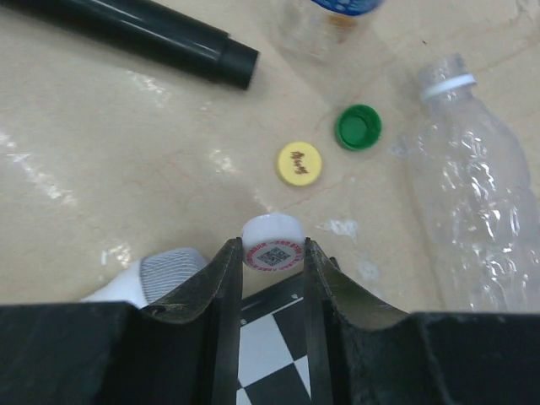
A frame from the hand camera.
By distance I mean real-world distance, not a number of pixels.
Euclidean distance the point at <186, 85> to the point at <445, 19>	19.0 centimeters
depth at the point at <445, 19>	23.7 centimeters
the point at <109, 89> to the point at <134, 87> dist	1.6 centimeters
real distance the point at <326, 143> to the point at <104, 227>	15.7 centimeters
